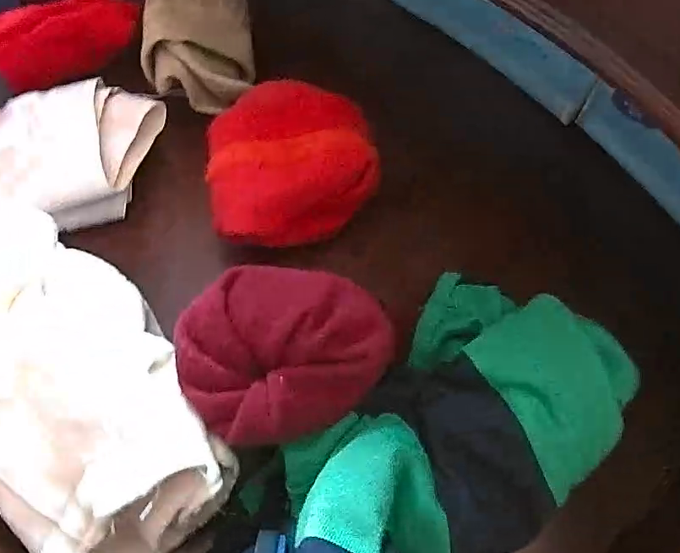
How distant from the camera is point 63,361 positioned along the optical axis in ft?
0.35

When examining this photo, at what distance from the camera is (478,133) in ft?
0.64

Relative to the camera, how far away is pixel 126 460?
10.0 cm

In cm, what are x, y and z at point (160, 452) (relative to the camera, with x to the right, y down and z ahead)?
(-3.8, 3.6, 10.1)

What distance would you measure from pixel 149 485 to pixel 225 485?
19 mm

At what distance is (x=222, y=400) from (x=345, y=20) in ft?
0.65

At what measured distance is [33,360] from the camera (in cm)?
10.5

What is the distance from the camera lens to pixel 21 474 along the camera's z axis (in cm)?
10.1

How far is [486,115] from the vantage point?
0.20m

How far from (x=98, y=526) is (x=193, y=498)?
2.4cm

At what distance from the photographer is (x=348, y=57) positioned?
21.4 cm

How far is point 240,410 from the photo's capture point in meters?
0.10

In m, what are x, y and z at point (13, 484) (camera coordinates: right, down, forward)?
(-0.079, 0.045, 0.100)

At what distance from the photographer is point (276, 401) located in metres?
0.10

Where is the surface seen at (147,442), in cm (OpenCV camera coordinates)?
(-4.1, 3.4, 10.2)
